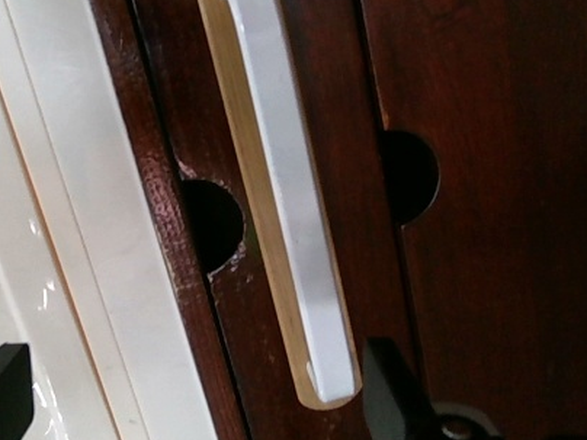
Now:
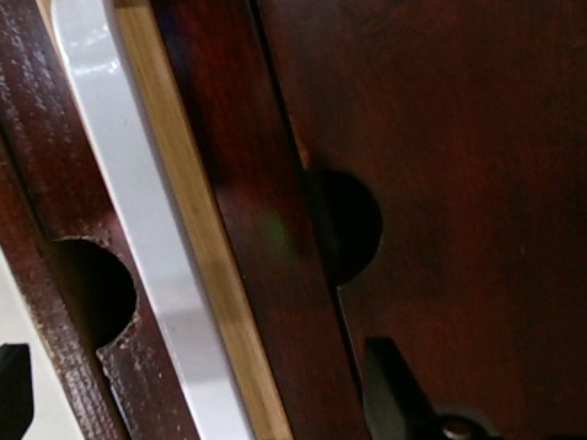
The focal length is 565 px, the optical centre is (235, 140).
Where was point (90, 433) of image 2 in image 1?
[195, 343]
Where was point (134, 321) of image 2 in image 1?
[240, 250]
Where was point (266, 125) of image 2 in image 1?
[357, 94]
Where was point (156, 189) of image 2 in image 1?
[296, 131]
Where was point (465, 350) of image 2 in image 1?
[494, 283]
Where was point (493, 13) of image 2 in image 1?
[530, 17]
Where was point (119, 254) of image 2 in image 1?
[235, 194]
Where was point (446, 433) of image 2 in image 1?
on the gripper
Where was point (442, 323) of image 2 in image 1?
[478, 260]
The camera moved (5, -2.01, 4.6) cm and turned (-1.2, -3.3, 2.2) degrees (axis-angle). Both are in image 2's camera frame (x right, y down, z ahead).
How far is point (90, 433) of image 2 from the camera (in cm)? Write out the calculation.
In image 1: (195, 343)
Lens distortion: small
With the camera's turn undone = (195, 343) rotated by (1.2, 3.3, -2.2) degrees = (235, 330)
Disparity in x = 235 - 90 = 145 px
Pixels from centre = 235 - 235 = 0 px
Depth = (focal length · move right - pixels from centre · move ahead) / disparity = (565 · 5 - 0 · 4.6) / 145 = (2825 - 0) / 145 = 2825 / 145 = 19.5 cm
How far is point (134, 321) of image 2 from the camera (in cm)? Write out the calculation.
In image 1: (240, 250)
Lens distortion: small
With the camera's turn undone = (240, 250) rotated by (1.2, 3.3, -2.2) degrees = (276, 237)
Disparity in x = 276 - 134 = 142 px
Pixels from centre = 276 - 235 = 41 px
Depth = (focal length · move right - pixels from centre · move ahead) / disparity = (565 · 5 - 41 · 4.6) / 142 = (2825 - 188.6) / 142 = 2636.4 / 142 = 18.6 cm
